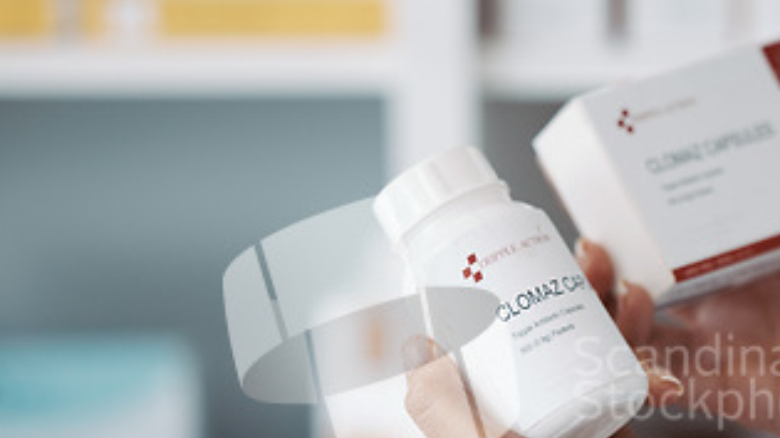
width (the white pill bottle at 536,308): 43 millimeters
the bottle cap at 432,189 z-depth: 414 millimeters
